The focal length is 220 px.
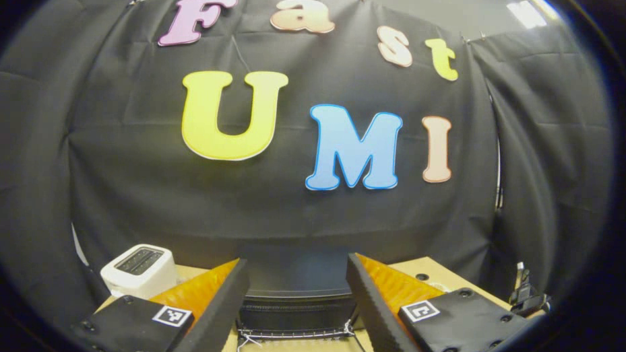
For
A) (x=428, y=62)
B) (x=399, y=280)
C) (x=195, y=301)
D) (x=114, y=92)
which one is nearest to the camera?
(x=195, y=301)

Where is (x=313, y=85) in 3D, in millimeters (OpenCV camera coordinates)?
(5, -348, 677)

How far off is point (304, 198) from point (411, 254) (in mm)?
562

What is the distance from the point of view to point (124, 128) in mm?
515

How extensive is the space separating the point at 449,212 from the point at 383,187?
1.352 ft

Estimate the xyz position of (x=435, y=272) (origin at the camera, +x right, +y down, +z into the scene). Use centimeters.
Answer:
(48.7, 43.2, 66.2)

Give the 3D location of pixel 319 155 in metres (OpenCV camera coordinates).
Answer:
(0.020, -0.075, 0.700)

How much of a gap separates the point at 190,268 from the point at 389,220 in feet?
2.481

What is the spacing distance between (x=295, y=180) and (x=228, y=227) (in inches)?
11.13

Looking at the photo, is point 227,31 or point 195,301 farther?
point 227,31

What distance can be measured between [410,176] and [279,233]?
54.6 cm

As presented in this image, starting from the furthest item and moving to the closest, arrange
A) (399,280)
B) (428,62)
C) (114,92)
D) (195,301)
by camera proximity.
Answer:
(428,62)
(114,92)
(399,280)
(195,301)

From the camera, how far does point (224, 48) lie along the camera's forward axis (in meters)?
0.588

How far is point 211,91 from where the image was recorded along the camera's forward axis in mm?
590

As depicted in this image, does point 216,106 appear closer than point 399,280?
No

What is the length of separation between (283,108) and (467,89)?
0.950 m

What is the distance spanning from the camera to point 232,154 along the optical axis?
620 mm

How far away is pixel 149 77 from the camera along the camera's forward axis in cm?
52.7

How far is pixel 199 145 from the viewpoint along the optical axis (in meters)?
0.593

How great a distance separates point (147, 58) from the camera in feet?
1.678

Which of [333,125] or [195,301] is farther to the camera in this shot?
[333,125]

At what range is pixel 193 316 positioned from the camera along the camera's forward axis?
64 mm

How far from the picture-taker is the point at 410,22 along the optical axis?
2.293 ft
